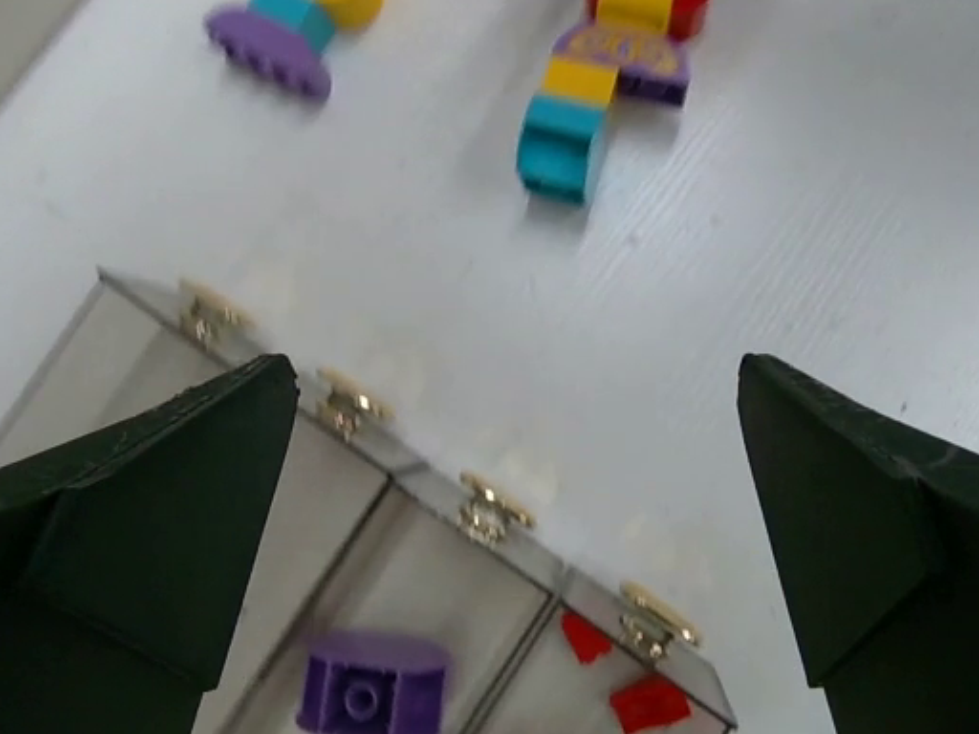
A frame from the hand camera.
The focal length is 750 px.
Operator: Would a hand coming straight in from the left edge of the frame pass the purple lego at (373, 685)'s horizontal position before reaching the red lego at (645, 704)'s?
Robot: Yes.
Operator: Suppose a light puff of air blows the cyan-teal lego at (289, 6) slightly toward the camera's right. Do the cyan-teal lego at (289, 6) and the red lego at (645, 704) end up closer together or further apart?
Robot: Closer together.
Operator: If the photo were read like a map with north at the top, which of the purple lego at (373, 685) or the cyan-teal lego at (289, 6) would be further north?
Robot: The cyan-teal lego.
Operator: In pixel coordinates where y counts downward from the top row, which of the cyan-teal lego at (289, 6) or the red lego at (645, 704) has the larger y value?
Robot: The red lego.
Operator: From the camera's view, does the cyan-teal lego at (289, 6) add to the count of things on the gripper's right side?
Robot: No.
